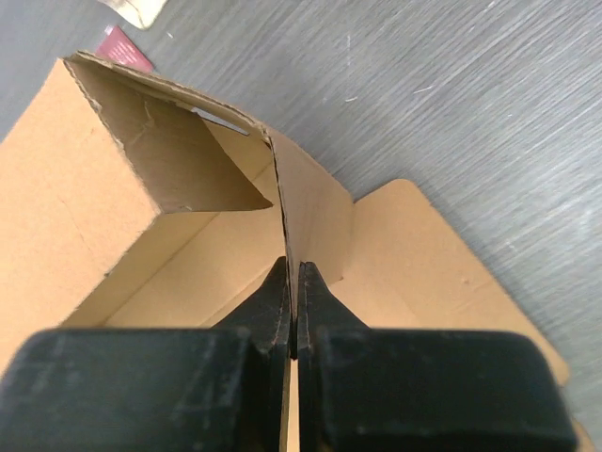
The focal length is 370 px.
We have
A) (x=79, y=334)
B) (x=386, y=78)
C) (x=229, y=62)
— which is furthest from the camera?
(x=229, y=62)

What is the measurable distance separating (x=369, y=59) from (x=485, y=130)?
8.9 centimetres

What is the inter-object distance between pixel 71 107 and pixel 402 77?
19.6 centimetres

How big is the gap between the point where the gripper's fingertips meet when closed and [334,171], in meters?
0.130

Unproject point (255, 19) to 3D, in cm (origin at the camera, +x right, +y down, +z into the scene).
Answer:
(-3.5, -15.3, 27.2)

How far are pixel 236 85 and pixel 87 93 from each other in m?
0.178

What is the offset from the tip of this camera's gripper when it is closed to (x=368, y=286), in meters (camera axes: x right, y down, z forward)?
(0.050, 0.026, 0.116)

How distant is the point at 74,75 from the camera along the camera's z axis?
119mm

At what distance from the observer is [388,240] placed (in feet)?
0.841

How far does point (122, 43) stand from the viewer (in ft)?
1.030

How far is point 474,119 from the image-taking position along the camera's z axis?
23.0 centimetres

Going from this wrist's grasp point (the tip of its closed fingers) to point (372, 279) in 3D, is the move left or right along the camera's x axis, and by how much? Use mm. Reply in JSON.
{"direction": "right", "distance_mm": 53}

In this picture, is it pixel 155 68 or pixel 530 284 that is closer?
pixel 530 284

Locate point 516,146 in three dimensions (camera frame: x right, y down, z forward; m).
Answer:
(0.131, -0.048, 0.223)

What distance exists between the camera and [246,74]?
0.279m

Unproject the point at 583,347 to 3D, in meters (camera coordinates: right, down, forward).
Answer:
(0.172, 0.074, 0.223)

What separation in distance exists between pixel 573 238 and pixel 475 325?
0.079 metres

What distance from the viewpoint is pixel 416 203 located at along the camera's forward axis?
0.811ft

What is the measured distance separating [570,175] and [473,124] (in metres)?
0.063

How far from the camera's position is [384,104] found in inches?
9.73

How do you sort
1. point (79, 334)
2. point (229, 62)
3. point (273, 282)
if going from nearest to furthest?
1. point (79, 334)
2. point (273, 282)
3. point (229, 62)

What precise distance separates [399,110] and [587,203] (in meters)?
0.125

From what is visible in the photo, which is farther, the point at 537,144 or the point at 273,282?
the point at 537,144

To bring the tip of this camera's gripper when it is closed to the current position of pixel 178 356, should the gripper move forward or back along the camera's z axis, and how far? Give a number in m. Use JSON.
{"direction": "back", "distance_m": 0.116}

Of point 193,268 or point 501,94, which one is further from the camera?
point 193,268

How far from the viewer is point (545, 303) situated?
0.746 feet

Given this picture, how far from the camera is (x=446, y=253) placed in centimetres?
24.4
